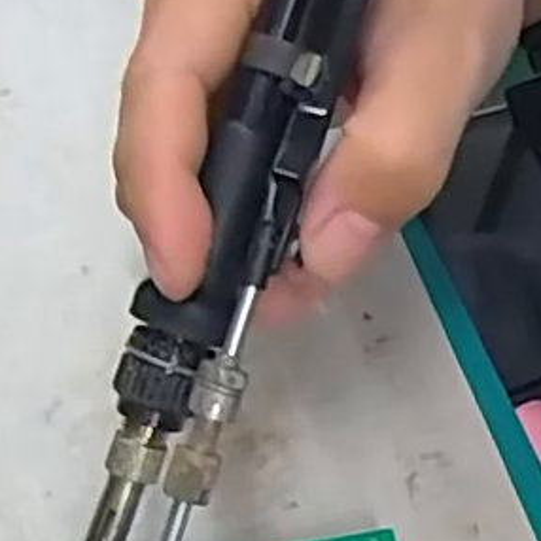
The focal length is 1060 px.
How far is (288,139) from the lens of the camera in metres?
0.22

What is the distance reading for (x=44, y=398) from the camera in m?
0.28

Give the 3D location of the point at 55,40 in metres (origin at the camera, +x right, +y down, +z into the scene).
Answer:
(-0.072, -0.077, 0.349)

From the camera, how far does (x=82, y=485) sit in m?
0.27

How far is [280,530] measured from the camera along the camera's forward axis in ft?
0.88

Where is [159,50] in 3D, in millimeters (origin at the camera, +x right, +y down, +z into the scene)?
(-23, -46, 219)

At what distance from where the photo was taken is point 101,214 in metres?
0.31

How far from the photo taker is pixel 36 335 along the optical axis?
0.29m

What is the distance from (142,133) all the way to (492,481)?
0.13 meters

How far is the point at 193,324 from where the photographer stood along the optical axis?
219mm

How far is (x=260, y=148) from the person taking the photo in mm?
221

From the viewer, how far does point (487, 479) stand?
10.94 inches

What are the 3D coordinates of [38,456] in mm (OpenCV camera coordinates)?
(-61, 49, 274)
